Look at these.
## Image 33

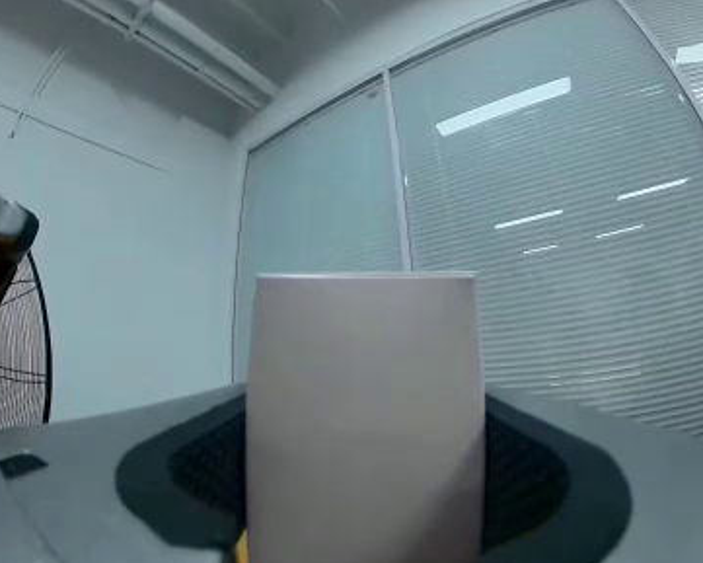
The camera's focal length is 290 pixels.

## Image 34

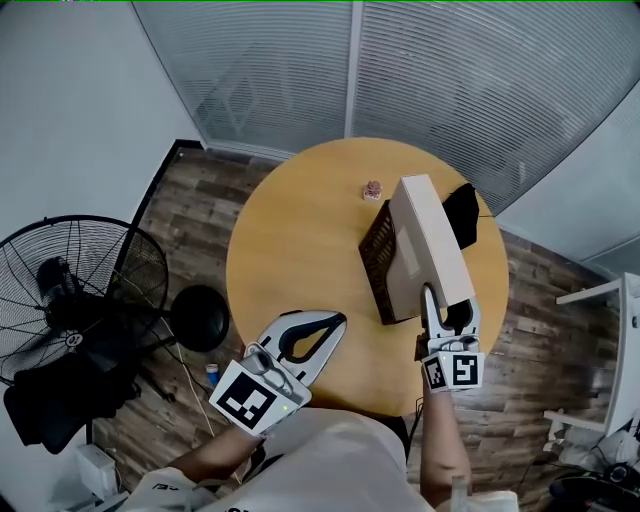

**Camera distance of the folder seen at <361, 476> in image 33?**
Roughly 0.3 feet

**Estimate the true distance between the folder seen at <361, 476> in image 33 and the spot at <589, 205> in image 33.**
Roughly 3.3 feet

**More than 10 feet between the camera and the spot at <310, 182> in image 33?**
Nope

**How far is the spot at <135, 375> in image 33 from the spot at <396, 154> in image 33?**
Roughly 5.5 feet

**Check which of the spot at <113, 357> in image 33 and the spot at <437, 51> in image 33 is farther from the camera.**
The spot at <113, 357> in image 33

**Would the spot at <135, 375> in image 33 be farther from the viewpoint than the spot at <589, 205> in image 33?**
Yep

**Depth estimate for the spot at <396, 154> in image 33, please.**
Roughly 3.7 feet

